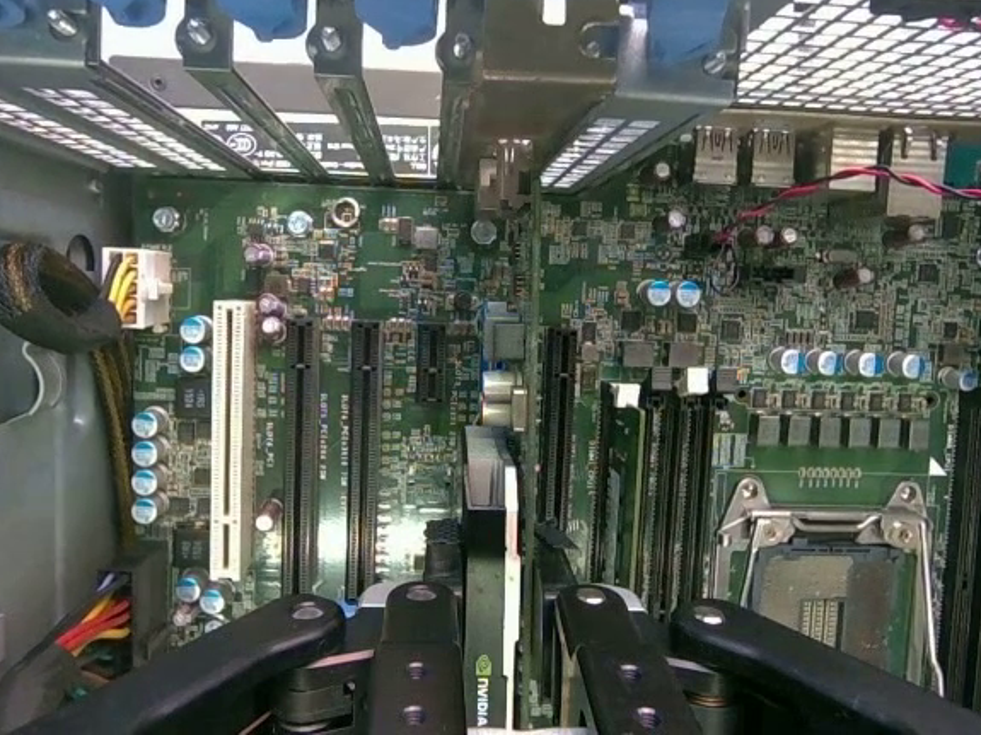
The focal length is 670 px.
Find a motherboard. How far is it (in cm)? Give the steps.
Position in the image: (727, 389)
Endpoints: (137, 367), (961, 415)
Span in the image = √((961 - 137)² + (415 - 367)²) = 825 px
Physical span ≈ 27.3 cm
Depth = focal length × physical span / span in the image = 670 × 27.3 / 825 = 22.2 cm
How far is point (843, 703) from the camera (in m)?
0.08
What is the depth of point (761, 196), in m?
0.22
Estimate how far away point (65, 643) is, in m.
0.17
